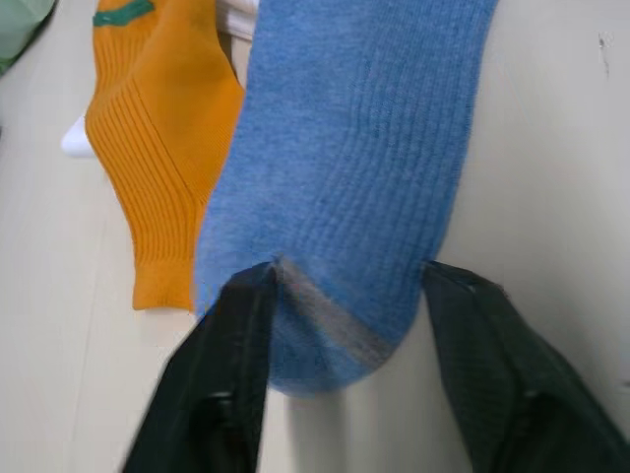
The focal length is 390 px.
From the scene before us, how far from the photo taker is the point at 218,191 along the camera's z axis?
12.3cm

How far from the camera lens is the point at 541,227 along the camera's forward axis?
0.099 m

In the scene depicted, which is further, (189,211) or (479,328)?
(189,211)

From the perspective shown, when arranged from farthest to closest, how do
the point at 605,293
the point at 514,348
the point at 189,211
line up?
1. the point at 189,211
2. the point at 605,293
3. the point at 514,348

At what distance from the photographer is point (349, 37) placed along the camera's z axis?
0.113 meters

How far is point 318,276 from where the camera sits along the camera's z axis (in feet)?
0.322

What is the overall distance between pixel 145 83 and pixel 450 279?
0.442ft

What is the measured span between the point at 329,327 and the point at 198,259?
0.048 meters

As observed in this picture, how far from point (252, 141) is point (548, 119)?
0.083 meters

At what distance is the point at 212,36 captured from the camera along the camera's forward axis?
163mm

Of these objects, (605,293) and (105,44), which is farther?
(105,44)

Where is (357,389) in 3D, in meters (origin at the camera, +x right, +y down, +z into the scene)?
(0.011, 0.041, 0.107)

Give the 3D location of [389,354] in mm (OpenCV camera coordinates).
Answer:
(18, 28, 94)

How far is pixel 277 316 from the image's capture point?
99 millimetres

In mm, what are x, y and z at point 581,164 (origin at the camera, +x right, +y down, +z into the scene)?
(66, -19, 97)

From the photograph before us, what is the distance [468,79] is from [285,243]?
2.58 inches

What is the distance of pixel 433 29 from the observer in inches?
4.18

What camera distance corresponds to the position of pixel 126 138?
0.152 meters

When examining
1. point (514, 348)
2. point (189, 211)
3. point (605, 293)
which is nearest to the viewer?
point (514, 348)

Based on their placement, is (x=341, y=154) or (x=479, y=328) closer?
(x=479, y=328)

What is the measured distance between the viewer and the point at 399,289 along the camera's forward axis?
0.092 metres

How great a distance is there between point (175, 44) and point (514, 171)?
133 millimetres

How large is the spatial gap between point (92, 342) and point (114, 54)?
0.135 m
